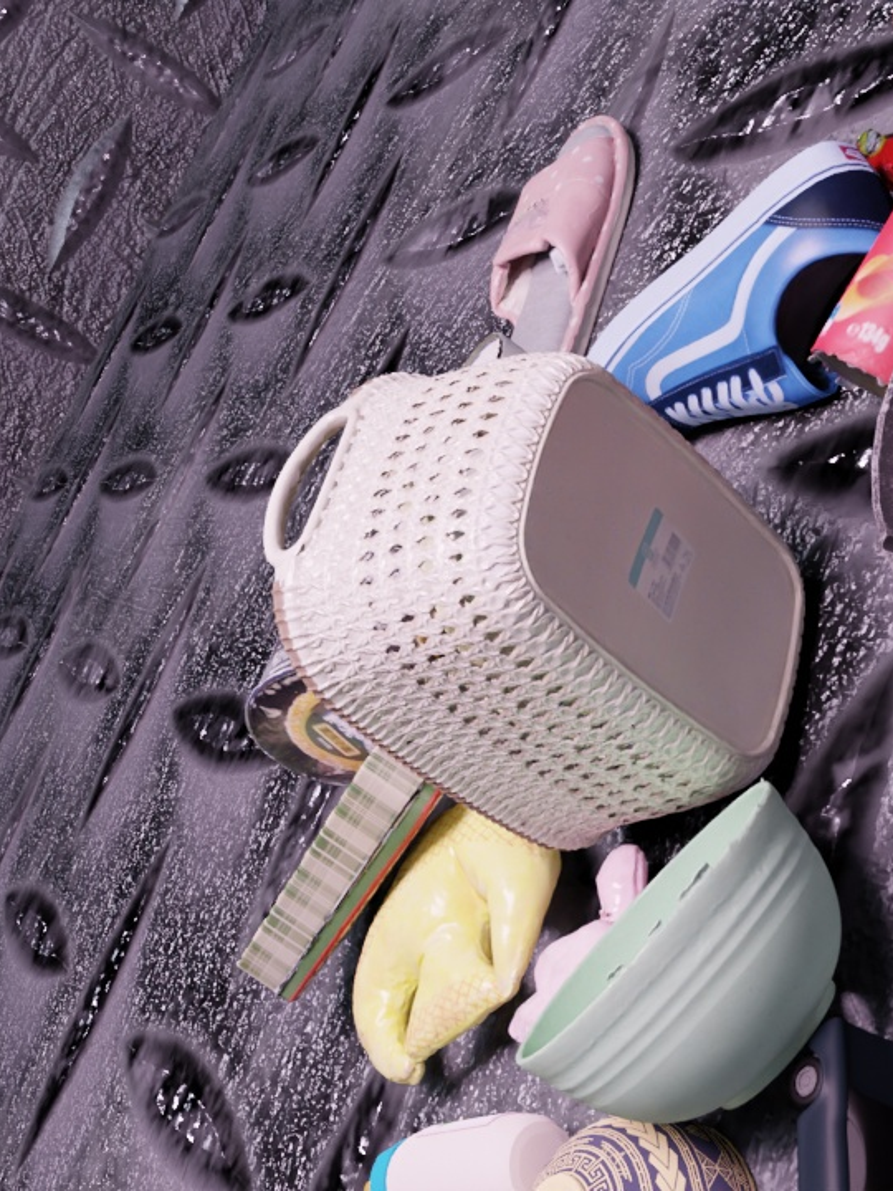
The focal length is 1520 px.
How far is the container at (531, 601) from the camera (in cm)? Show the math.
Edge pixels: (272, 601), (803, 601)
Actual span ≈ 24.6 cm
Span in pixels = 803 - 272 = 531 px
Distance = focal length · actual span / span in pixels = 1520 · 24.6 / 531 = 70.4 cm
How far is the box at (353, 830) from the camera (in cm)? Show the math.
Edge pixels: (395, 761), (242, 970)
Actual span ≈ 14.9 cm
Span in pixels = √((395 - 242)² + (970 - 761)²) = 259 px
Distance = focal length · actual span / span in pixels = 1520 · 14.9 / 259 = 87.4 cm
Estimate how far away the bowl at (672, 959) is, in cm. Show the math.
Edge pixels: (796, 818), (555, 1090)
Actual span ≈ 14.5 cm
Span in pixels = √((796 - 555)² + (1090 - 818)²) = 363 px
Distance = focal length · actual span / span in pixels = 1520 · 14.5 / 363 = 60.7 cm
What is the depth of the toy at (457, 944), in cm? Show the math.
Edge pixels: (508, 830), (389, 1081)
Actual span ≈ 14.9 cm
Span in pixels = √((508 - 389)² + (1081 - 830)²) = 278 px
Distance = focal length · actual span / span in pixels = 1520 · 14.9 / 278 = 81.5 cm
